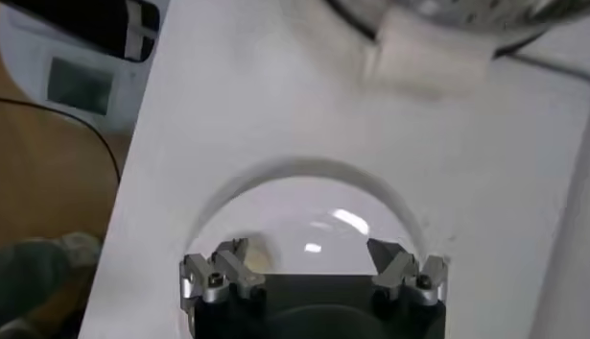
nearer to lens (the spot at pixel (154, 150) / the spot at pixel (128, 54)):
The spot at pixel (154, 150)
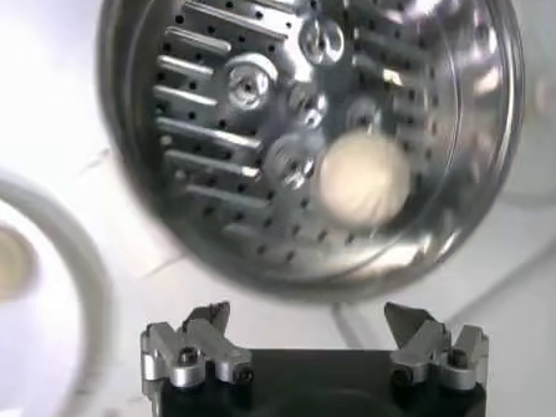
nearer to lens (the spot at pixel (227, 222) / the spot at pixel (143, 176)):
The spot at pixel (143, 176)
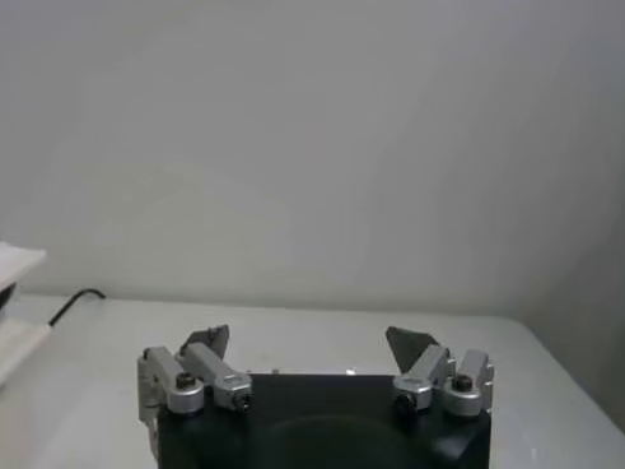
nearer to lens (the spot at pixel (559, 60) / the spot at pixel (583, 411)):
The spot at pixel (583, 411)
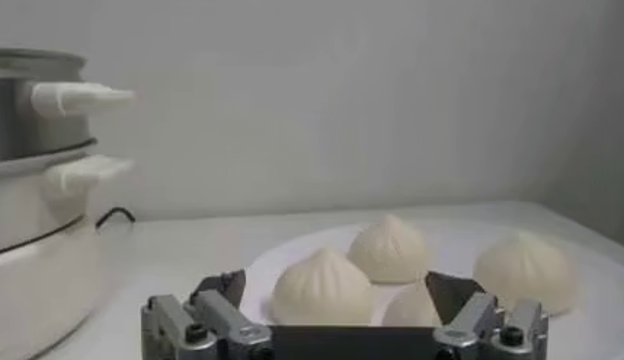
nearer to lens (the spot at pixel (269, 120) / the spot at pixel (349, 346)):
The spot at pixel (349, 346)
